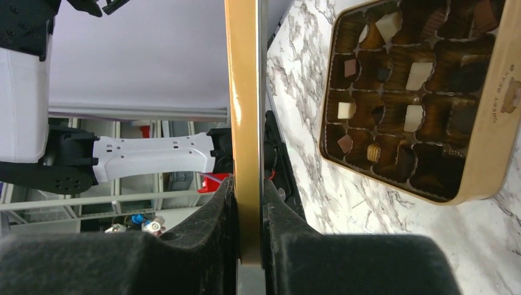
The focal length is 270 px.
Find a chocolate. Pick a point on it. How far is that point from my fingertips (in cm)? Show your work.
Where the fingertips would meet: pixel (252, 183), depth ~ 14.9 cm
Chocolate: pixel (467, 78), depth ~ 22.3 cm
Ahead = object depth - fingertip depth = 22.3 - 14.9 = 7.4 cm
Right of the fingertips ~ 18.0 cm
Down from the fingertips ~ -7.9 cm
Total distance = sqrt(ahead**2 + right**2 + down**2) = sqrt(7.4**2 + 18.0**2 + (-7.9)**2) = 21.0 cm
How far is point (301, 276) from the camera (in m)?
0.030
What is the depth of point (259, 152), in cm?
9.8
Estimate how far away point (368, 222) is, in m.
0.354
